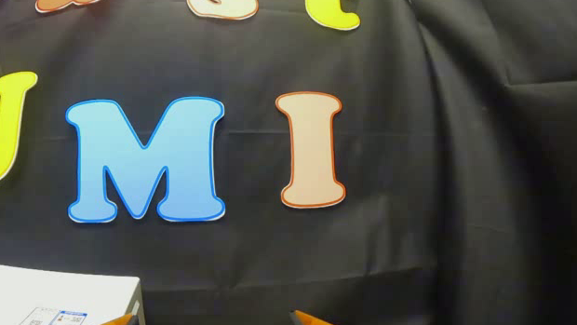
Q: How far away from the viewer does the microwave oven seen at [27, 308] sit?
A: roughly 0.25 m
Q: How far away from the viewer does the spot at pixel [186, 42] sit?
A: roughly 0.61 m
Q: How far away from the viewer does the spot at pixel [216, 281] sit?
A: roughly 0.58 m
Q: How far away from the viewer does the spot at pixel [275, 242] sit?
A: roughly 0.63 m
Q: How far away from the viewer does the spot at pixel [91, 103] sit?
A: roughly 0.52 m
